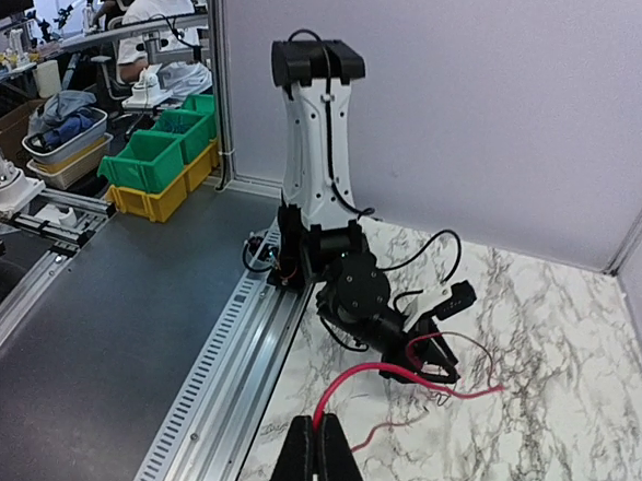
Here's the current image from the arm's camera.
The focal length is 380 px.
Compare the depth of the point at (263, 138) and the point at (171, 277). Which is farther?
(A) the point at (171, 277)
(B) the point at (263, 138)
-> B
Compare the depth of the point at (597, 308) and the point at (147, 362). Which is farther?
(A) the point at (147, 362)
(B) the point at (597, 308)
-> B
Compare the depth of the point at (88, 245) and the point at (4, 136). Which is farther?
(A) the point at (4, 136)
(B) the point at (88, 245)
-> A
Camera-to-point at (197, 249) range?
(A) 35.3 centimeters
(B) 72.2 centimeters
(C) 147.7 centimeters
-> B
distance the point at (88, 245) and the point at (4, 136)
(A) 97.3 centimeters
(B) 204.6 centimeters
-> B
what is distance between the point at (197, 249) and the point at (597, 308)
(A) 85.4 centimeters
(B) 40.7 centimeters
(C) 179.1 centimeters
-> A
